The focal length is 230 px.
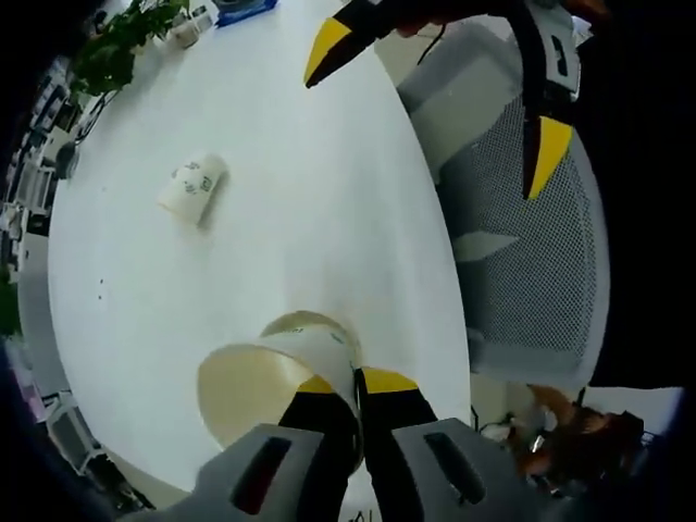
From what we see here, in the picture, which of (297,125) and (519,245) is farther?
(297,125)

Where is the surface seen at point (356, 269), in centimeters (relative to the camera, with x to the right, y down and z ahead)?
(0.3, 1.0, 25.6)

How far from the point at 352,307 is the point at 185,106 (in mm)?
452

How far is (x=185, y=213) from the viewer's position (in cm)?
20.6

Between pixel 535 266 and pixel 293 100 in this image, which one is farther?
pixel 293 100

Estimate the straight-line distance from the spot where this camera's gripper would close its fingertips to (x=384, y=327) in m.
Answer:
0.137

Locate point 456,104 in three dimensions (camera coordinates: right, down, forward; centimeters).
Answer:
(13.8, -20.9, 23.5)

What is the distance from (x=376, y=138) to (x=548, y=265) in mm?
250

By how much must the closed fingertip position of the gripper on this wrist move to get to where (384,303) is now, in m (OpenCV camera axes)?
(0.037, -0.002, 0.131)

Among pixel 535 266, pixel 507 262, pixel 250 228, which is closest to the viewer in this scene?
pixel 535 266

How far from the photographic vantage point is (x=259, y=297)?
24.8cm

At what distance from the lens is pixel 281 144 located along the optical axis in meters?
0.261

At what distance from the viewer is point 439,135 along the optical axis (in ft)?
0.910

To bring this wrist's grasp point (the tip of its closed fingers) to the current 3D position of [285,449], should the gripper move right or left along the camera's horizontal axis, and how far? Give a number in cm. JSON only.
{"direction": "left", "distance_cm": 1.7}

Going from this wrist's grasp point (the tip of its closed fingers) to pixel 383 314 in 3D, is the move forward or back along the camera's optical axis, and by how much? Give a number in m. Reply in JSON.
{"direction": "forward", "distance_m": 0.130}

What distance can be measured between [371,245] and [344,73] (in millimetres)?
279

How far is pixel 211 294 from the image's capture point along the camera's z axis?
0.245 metres

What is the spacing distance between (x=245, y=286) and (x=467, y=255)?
27.3 centimetres

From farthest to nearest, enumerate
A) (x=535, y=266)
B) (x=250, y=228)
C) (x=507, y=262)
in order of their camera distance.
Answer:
(x=250, y=228) → (x=507, y=262) → (x=535, y=266)

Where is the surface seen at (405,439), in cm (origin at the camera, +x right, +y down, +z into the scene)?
(1.4, 5.1, 4.9)

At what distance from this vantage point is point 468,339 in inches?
10.72

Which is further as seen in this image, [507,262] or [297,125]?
[297,125]

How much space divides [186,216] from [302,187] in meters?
0.144

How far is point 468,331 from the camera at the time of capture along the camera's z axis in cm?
27.3

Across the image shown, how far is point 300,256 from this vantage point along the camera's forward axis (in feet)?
0.832

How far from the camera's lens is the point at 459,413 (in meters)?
0.250

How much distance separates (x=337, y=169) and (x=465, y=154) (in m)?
0.166
